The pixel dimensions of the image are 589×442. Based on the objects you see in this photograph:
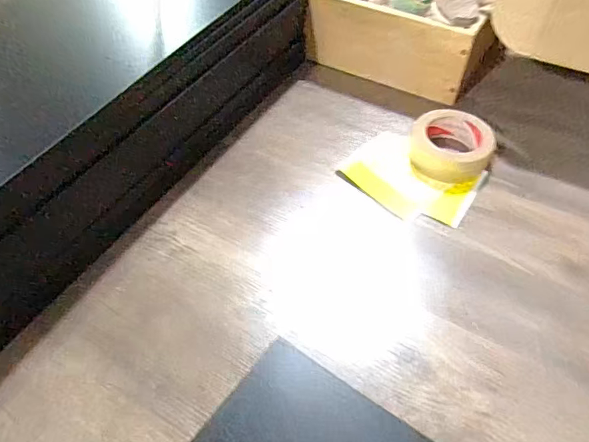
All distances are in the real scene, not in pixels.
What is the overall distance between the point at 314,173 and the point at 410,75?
24.9 cm

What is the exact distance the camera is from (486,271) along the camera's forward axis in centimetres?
55.3

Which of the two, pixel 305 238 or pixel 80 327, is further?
pixel 305 238

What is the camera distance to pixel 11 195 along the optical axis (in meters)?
0.424

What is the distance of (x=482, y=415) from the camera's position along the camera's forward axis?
1.468 ft

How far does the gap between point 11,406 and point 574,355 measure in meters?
0.571

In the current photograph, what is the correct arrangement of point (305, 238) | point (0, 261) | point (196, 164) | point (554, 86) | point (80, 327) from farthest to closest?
point (554, 86), point (196, 164), point (305, 238), point (80, 327), point (0, 261)

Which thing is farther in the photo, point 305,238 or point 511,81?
point 511,81

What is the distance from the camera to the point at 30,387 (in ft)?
1.563

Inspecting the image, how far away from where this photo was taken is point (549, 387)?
1.533 ft

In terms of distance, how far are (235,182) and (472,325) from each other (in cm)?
34.9

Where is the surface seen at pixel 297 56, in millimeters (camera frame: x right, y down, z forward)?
(5, -279, 796)

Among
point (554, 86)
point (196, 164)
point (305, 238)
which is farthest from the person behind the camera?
point (554, 86)

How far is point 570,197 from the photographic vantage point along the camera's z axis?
63.2 centimetres

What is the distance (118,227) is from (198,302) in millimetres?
137

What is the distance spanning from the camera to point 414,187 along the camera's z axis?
25.10 inches

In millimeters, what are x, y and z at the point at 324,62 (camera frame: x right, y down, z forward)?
(52, -274, 811)

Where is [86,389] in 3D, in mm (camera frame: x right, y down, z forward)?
(-207, 168, 469)

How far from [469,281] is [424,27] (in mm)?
385

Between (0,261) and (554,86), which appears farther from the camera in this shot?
(554,86)

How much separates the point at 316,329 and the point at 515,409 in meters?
0.207

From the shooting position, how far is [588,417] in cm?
44.8

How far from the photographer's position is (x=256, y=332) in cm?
50.6
